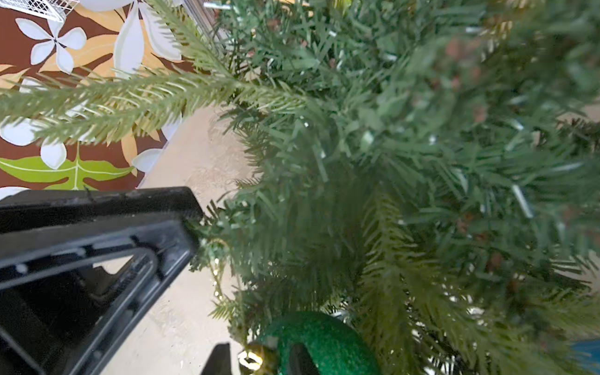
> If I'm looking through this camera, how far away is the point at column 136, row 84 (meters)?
Approximately 0.127 m
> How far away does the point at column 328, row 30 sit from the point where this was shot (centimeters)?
Approximately 11.8 cm
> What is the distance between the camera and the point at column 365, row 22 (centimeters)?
Approximately 10.8 cm
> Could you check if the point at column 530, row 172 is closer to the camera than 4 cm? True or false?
False
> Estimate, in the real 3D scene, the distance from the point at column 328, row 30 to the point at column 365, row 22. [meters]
Approximately 0.016 m
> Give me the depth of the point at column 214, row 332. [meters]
Approximately 0.437 m
